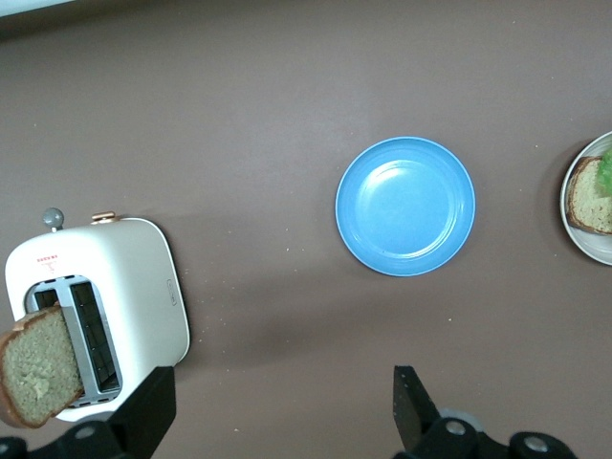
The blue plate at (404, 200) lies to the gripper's right.
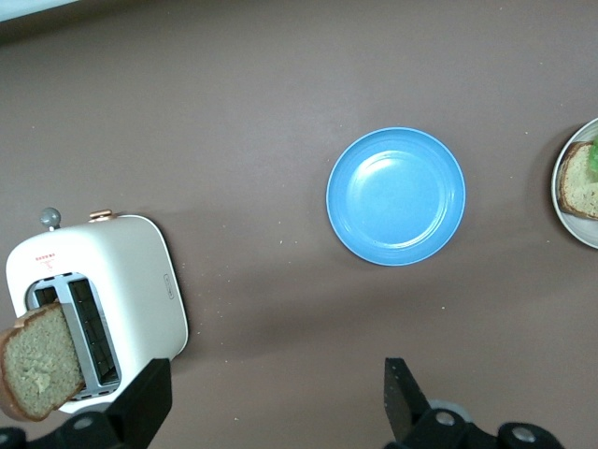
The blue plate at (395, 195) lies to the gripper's right.
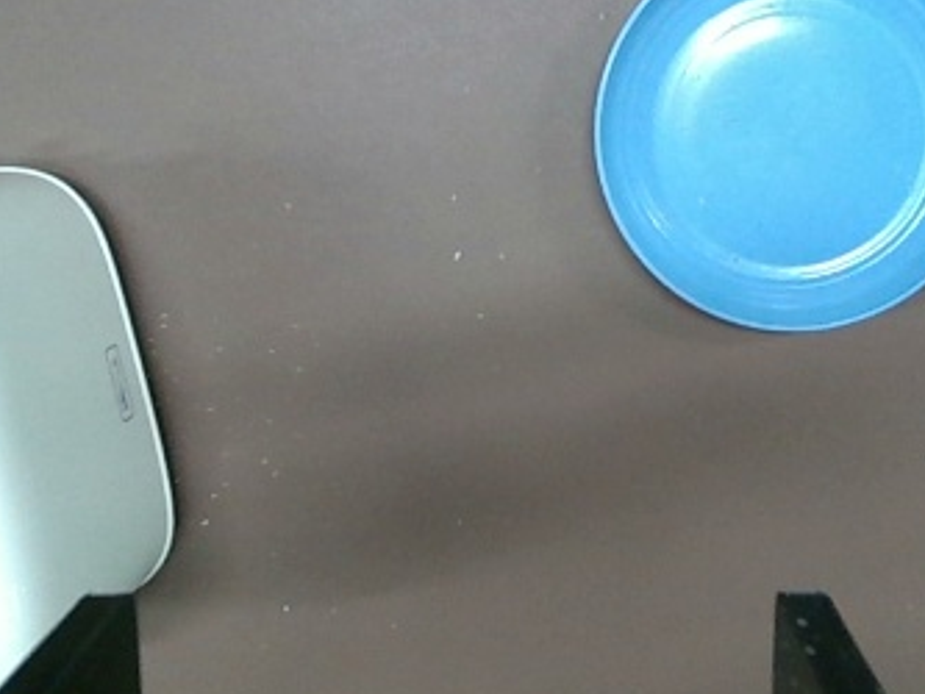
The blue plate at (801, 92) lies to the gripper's right.
